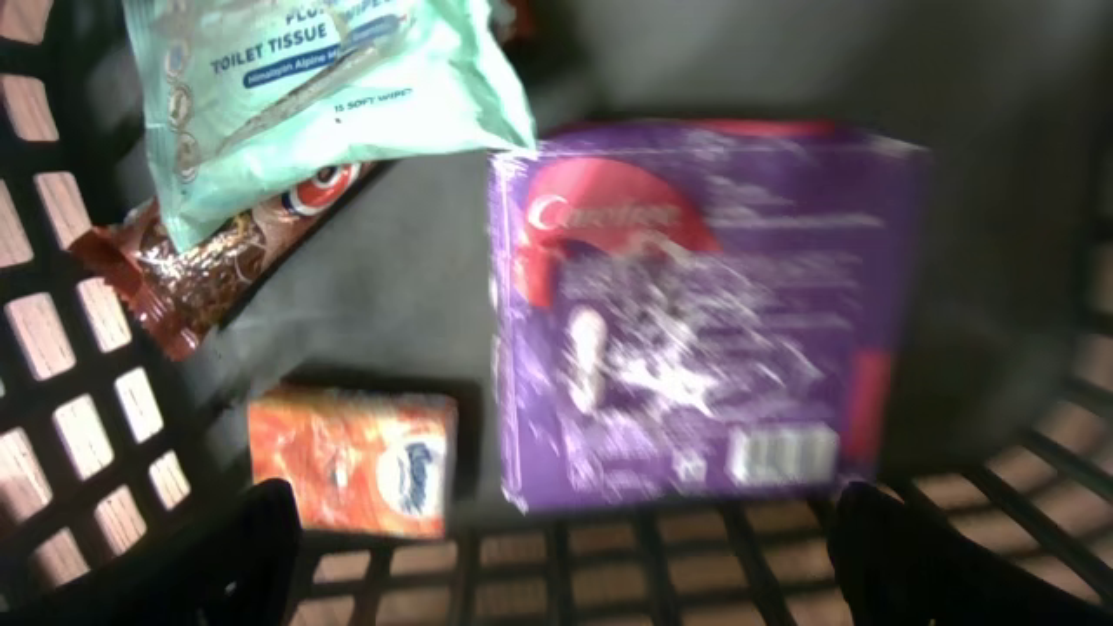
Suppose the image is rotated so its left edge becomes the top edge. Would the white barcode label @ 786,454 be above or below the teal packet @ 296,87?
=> Below.
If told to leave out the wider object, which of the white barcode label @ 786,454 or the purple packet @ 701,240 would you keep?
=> The white barcode label.
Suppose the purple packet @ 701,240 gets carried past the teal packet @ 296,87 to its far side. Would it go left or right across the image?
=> Left.
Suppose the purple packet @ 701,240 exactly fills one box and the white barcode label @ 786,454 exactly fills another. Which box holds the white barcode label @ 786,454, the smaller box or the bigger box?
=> The smaller box.
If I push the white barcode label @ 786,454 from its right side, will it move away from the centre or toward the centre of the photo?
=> Toward the centre.
